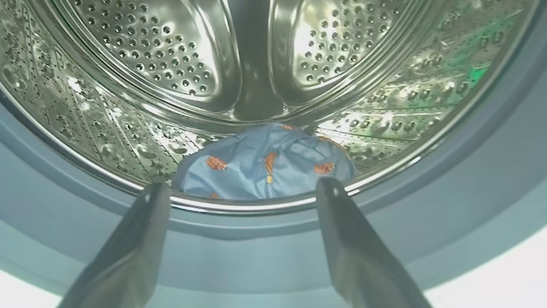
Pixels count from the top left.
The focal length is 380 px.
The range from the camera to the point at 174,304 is 199mm.
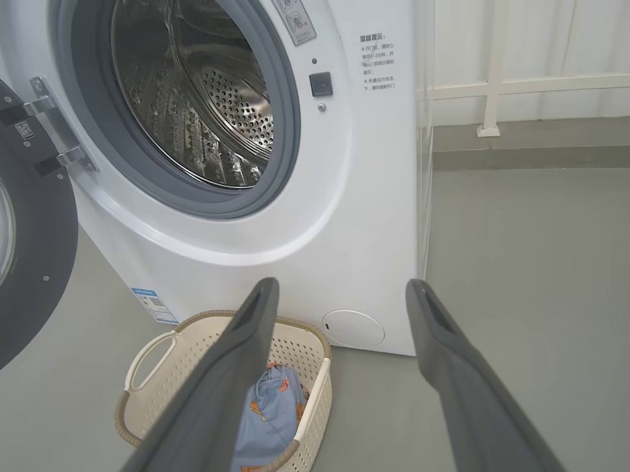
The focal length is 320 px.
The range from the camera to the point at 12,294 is 437mm.
